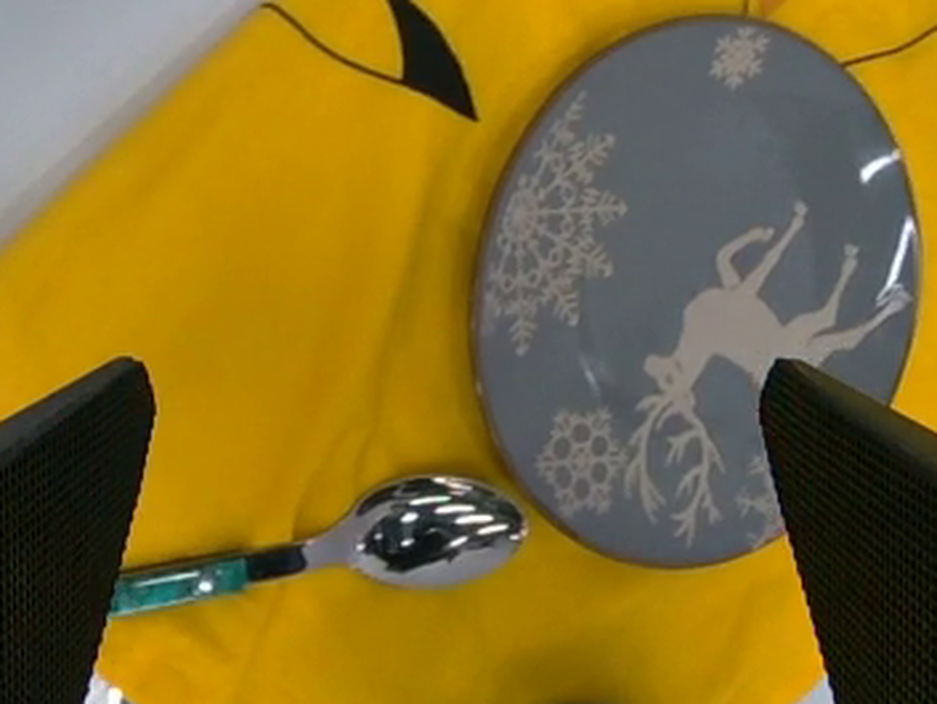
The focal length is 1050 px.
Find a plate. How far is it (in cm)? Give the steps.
Location: (699, 224)
Edges: (529, 487), (854, 80)
Size in the image = √((854 - 529)² + (487 - 80)²) = 521 px
Physical size ≈ 21.1 cm
Depth = focal length · physical size / size in the image = 1050 · 21.1 / 521 = 42.5 cm
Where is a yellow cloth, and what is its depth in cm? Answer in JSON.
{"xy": [269, 240], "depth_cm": 33.8}
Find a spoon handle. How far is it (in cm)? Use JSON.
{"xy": [181, 583], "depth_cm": 33.2}
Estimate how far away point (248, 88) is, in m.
0.328
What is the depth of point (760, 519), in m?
0.426
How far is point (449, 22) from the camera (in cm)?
35.5
